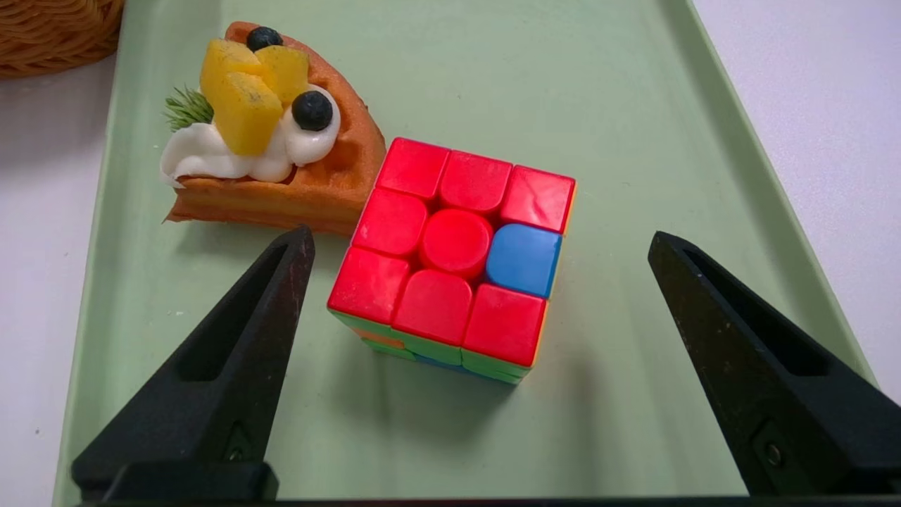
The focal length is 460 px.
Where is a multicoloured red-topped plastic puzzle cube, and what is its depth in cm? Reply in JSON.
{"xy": [454, 260], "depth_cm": 12.2}
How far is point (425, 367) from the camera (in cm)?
16.8
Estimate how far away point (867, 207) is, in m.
0.181
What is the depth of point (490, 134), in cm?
20.3
